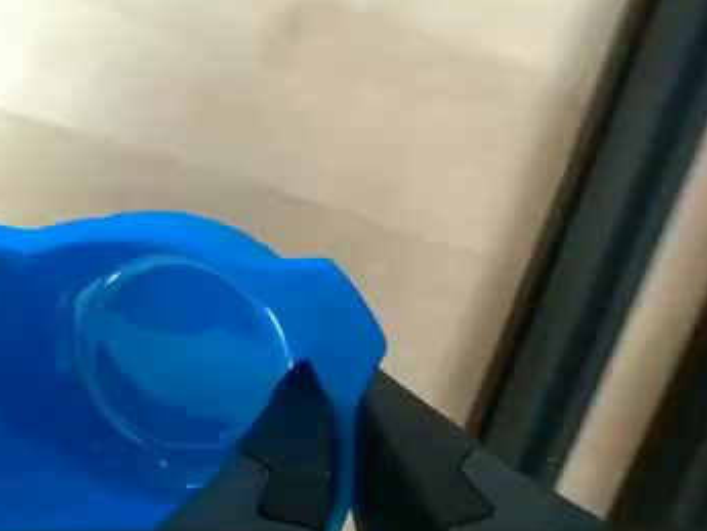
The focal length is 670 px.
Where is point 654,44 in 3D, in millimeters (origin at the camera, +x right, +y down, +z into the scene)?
(73, -54, 171)

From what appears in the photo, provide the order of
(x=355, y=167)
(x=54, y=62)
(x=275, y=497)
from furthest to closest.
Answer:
1. (x=355, y=167)
2. (x=54, y=62)
3. (x=275, y=497)

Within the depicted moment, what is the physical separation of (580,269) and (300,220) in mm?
72

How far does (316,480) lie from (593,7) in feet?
0.51

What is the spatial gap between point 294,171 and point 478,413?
0.278 feet

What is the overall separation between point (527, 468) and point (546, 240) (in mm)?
61

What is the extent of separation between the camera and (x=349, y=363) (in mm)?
95

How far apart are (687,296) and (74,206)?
0.17 m

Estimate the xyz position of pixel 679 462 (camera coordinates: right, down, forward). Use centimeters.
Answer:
(8.9, 5.4, 19.0)

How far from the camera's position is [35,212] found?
153 mm

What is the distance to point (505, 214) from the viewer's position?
0.18 meters

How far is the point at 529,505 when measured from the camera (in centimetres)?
6.4

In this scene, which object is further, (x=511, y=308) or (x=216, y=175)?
(x=511, y=308)

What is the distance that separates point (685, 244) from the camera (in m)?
0.19

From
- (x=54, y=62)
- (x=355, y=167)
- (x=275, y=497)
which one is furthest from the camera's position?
(x=355, y=167)

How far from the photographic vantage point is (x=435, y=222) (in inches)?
7.02

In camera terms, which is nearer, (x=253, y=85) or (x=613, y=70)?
(x=253, y=85)

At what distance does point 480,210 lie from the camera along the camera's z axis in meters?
0.18

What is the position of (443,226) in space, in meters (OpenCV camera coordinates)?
(0.023, -0.010, 0.179)

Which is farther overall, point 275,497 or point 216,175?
point 216,175

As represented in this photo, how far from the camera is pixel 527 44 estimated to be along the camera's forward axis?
174 mm

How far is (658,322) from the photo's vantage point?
0.639 ft

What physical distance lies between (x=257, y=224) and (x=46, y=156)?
0.175 feet
